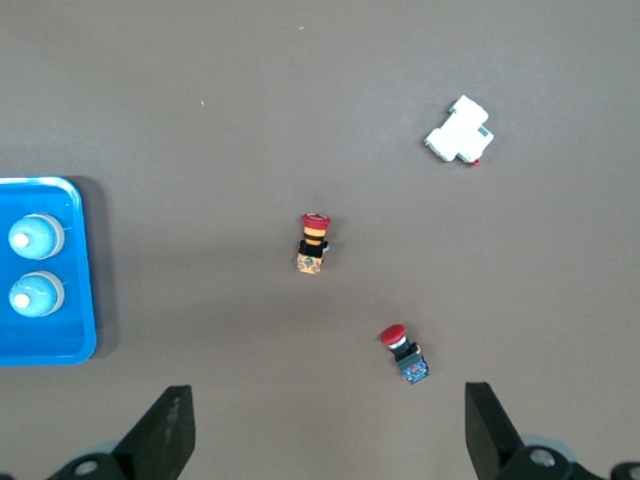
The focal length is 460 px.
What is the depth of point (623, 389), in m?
0.667
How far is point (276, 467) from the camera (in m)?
0.692
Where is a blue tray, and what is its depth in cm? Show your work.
Location: (11, 338)
Endpoints: (35, 178), (35, 364)
Size in the image = 364 - 178 = 186 px
Actual size ≈ 26.1 cm
Depth = focal length × actual size / size in the image = 460 × 26.1 / 186 = 64.5 cm
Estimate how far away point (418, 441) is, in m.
0.683
